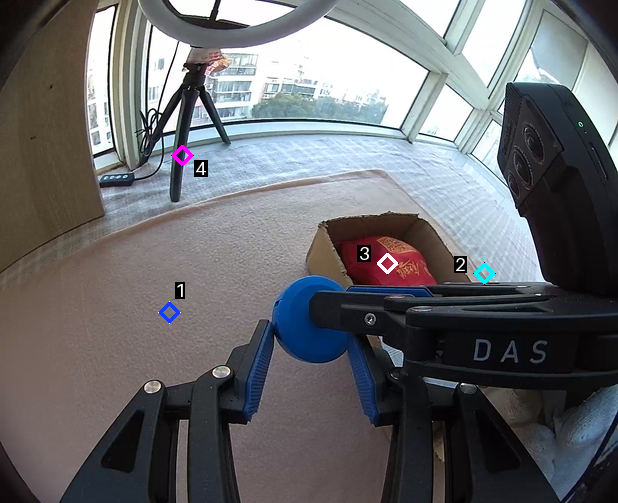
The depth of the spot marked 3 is 242 mm.
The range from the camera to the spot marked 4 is 267 mm.
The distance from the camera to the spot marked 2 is 399 mm.
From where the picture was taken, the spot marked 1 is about 200 mm away.
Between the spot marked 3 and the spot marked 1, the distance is 227 mm.
